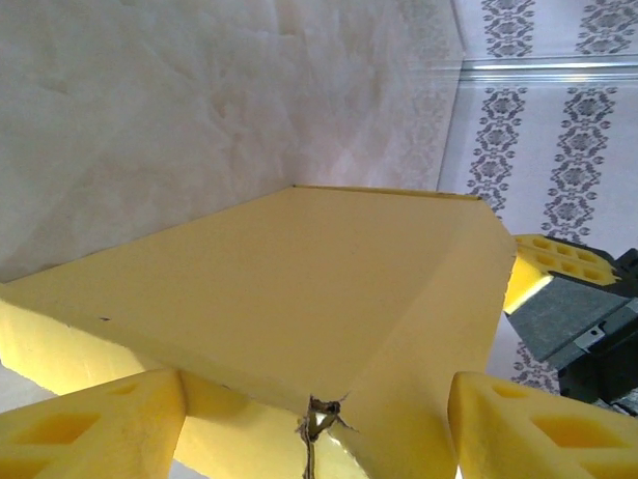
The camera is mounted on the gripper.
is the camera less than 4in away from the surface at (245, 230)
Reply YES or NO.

NO

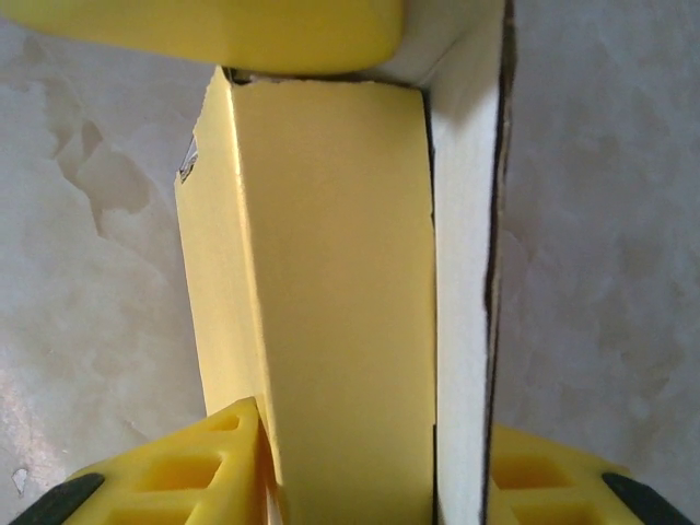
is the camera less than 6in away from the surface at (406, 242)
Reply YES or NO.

YES

